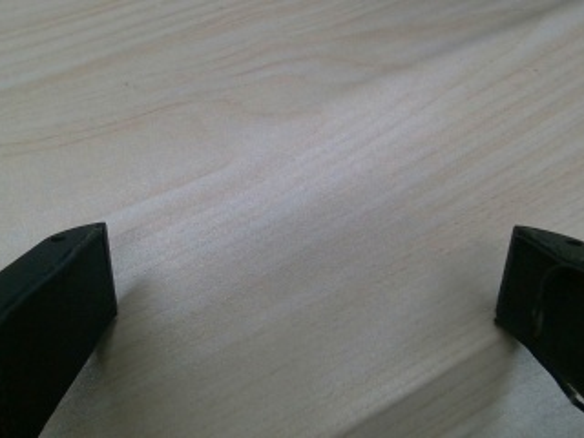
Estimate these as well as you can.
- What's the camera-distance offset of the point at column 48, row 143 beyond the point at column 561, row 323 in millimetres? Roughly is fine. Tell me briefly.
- My estimate is 53 millimeters.
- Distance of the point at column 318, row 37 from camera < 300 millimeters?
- yes
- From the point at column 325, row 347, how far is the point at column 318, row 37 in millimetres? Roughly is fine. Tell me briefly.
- ~107 millimeters
